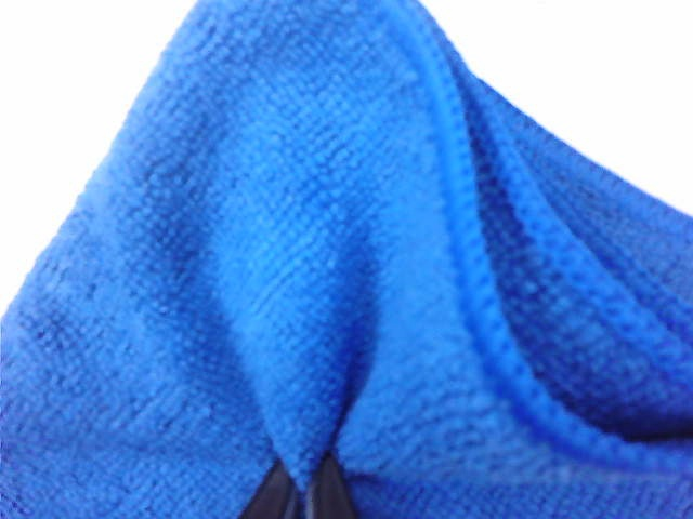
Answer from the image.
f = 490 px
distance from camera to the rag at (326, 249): 9.2 centimeters
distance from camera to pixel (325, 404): 9.3 centimeters
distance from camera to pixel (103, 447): 10.6 centimeters
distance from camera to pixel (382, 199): 9.1 centimeters
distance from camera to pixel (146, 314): 9.5 centimeters
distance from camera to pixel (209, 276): 9.7 centimeters
